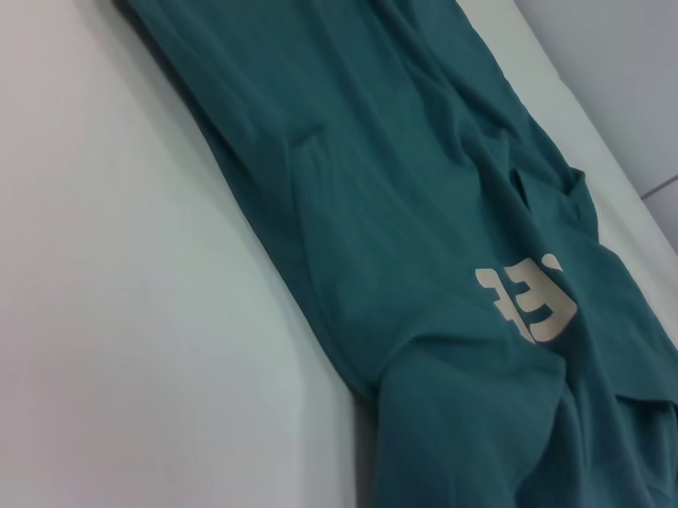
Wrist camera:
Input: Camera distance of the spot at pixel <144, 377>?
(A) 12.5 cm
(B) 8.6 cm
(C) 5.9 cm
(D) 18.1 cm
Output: (D) 18.1 cm
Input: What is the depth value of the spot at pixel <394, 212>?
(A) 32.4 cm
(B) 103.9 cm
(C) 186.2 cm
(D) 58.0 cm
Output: (A) 32.4 cm
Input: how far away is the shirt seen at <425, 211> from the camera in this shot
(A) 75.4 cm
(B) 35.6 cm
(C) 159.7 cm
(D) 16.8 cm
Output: (B) 35.6 cm
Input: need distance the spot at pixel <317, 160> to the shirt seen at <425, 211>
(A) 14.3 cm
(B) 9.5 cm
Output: (B) 9.5 cm
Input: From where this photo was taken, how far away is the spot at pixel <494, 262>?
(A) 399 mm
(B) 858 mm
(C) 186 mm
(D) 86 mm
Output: (A) 399 mm
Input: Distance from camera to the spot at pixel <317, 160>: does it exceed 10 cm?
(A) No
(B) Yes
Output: (B) Yes
